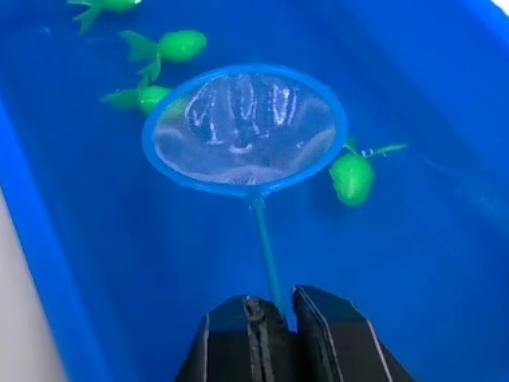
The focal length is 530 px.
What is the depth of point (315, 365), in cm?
6.9
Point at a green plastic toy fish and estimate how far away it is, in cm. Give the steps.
Position in the image: (178, 46)
Opposite edges: (131, 60), (198, 32)
Size in pixels = sqrt((198 - 131)^2 + (60 - 32)^2) = 73 px
Real size ≈ 3.6 cm
Distance = focal length * real size / size in pixels = 530 * 3.6 / 73 = 26.1 cm
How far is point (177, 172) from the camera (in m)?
0.186
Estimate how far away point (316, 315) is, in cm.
7.6
